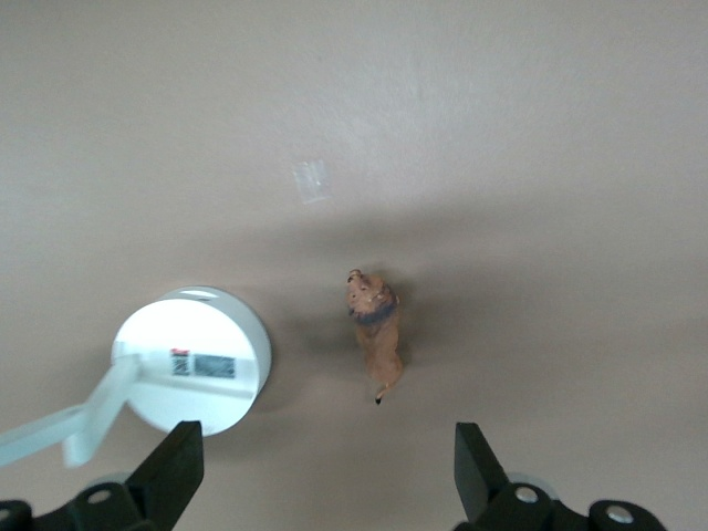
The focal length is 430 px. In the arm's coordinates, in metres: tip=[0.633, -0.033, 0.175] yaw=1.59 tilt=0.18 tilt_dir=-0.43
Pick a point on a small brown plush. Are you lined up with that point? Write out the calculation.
Small brown plush: at (372, 301)
Where the gripper would land: (355, 319)
Error right in the picture ≈ 0.011 m
Error up in the picture ≈ 0.014 m
Picture right, in the arm's axes = (cos(yaw), sin(yaw)) = (cos(1.59), sin(1.59)) = (-0.019, 1.000)
Picture up, in the arm's axes = (-sin(yaw), cos(yaw)) = (-1.000, -0.019)
Move = error right · picture right + error up · picture up = 0.011 · (-0.019, 1.000) + 0.014 · (-1.000, -0.019) = (-0.014, 0.011) m
New position = tip + move = (0.633, -0.033) + (-0.014, 0.011) = (0.619, -0.022) m
Length of the move = √((-0.014)² + 0.011²) = 0.018 m
Lined up (within 0.02 m)? 0.018 < 0.02, so yes
